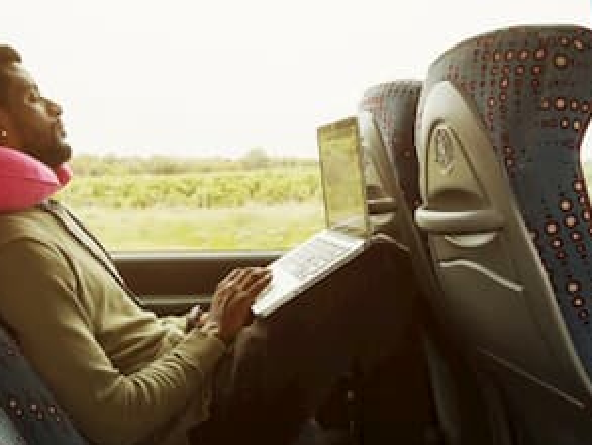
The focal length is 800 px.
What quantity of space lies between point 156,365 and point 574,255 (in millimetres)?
796

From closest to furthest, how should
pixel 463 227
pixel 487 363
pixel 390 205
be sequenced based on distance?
1. pixel 463 227
2. pixel 487 363
3. pixel 390 205

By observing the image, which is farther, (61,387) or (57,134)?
(57,134)

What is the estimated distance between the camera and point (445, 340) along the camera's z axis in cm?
216

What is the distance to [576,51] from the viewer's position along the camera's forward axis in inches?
41.2

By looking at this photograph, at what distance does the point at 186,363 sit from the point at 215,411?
175 mm

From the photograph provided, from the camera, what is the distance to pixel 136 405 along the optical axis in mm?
1374

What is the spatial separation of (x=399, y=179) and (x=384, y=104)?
181mm

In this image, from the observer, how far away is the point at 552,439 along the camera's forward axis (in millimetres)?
1411

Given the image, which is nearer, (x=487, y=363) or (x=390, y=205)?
(x=487, y=363)

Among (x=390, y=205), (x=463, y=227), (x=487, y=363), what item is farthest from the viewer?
(x=390, y=205)

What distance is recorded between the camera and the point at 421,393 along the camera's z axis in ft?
9.52

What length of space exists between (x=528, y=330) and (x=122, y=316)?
89cm

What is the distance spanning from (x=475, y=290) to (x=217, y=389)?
0.61m

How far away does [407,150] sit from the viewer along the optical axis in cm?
179

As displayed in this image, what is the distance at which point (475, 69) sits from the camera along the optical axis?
3.65 ft

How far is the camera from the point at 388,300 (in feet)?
5.64

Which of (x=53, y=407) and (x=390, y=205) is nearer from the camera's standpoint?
(x=53, y=407)

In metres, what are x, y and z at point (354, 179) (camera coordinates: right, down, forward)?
(0.14, -0.10, 1.98)

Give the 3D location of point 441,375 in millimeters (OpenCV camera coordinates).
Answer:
(405, 432, 2251)

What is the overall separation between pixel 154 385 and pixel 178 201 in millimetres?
1782

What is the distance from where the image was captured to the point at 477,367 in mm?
1824

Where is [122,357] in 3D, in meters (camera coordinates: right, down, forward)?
(-0.37, 0.28, 1.65)
